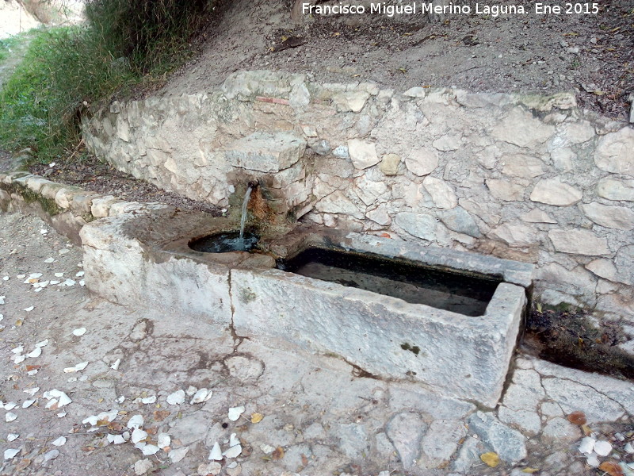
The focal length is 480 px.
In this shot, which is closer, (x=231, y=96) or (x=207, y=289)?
(x=207, y=289)

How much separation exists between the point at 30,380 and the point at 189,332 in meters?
0.77

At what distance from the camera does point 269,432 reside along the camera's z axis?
1.99 m

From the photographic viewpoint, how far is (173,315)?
272cm

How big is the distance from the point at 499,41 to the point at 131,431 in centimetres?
272

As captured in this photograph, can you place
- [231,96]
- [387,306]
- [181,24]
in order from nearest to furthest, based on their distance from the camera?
[387,306], [231,96], [181,24]

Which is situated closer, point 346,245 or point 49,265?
point 346,245

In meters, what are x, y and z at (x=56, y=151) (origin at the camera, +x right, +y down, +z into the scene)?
(-2.35, -0.78, 4.33)

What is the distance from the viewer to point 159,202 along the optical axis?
11.1 ft

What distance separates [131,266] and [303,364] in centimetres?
117

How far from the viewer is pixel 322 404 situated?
2107 millimetres

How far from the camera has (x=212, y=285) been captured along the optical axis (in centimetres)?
249

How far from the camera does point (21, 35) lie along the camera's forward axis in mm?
8148

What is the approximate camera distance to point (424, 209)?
108 inches

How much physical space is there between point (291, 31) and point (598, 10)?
1.94 m

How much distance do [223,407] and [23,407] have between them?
91 centimetres

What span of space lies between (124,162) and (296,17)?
186cm

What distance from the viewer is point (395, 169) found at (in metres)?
2.73

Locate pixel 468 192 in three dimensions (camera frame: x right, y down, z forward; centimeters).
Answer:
(81, -24, 258)

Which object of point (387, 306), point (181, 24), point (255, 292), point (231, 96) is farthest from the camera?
point (181, 24)

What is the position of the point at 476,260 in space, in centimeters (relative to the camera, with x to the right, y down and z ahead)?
(79, 11, 236)

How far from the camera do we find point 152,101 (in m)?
3.60
